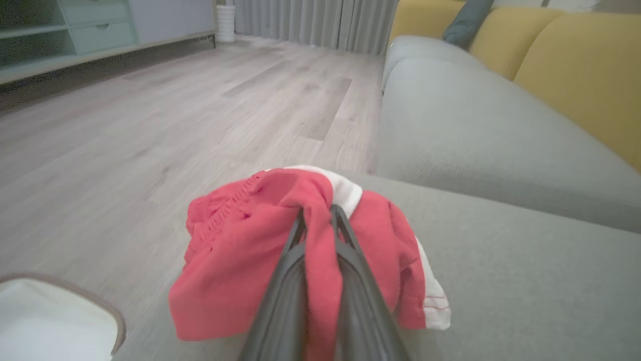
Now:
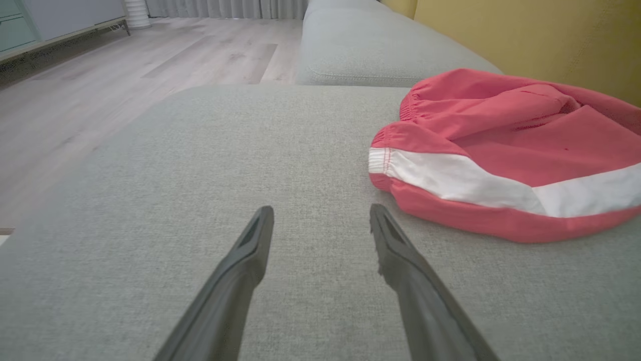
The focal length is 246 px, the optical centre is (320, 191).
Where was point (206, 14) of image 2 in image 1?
[286, 37]
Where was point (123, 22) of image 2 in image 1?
[212, 35]
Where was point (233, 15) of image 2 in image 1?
[311, 42]
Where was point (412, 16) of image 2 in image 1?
[512, 78]
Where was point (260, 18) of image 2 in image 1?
[336, 48]
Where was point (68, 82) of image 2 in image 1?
[153, 88]
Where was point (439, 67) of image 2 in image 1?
[590, 179]
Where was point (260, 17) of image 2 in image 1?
[336, 47]
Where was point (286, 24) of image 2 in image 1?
[361, 58]
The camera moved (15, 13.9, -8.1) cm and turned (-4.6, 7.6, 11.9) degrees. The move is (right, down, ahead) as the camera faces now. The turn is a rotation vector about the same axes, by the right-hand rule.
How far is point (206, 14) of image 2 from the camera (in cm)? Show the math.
Same point in image 1: (286, 37)
Lens distortion: small
Corrected for the turn = (286, 37) rotated by (4.6, -7.6, -11.9) degrees = (213, 17)
Disparity in x = 213 − 206 = 7 px, too small to triangulate
Depth ≈ 305.8 cm
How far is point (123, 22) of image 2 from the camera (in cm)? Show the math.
Same point in image 1: (212, 35)
Lens distortion: too large to triangulate
Depth ≈ 228.1 cm
